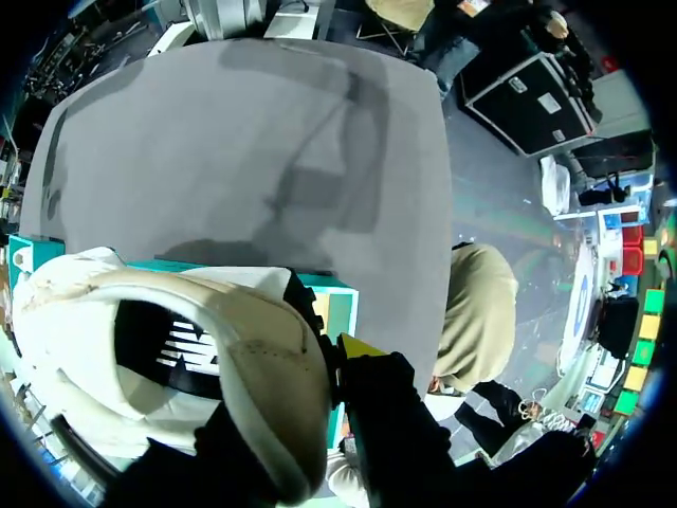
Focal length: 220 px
Estimate depth: pixel (235, 242). Report lengths in cm.
38.7 cm

Estimate depth: pixel (179, 94). Report lengths in cm.
34.5 cm

Estimate depth: pixel (184, 231). Report lengths in cm.
36.5 cm

Estimate depth: pixel (299, 139). Report lengths in cm.
40.9 cm

Estimate depth: pixel (510, 310). Report lengths in cm.
60.5 cm

Estimate depth: pixel (185, 173). Report lengths in cm.
36.3 cm

What is the true 3D distance from pixel (185, 173) to pixel (184, 231), in cm?
12.0 cm

